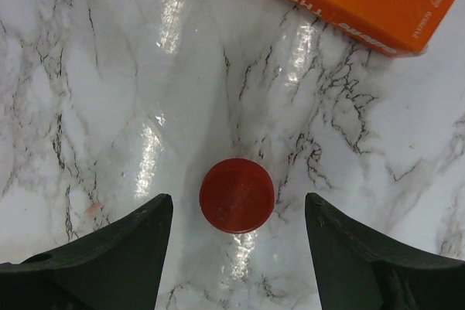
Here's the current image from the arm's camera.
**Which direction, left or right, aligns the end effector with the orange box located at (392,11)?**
Right!

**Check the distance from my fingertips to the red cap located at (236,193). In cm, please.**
0.9 centimeters away.

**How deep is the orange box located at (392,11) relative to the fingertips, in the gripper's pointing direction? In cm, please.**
Roughly 4.1 centimeters ahead of the tips.

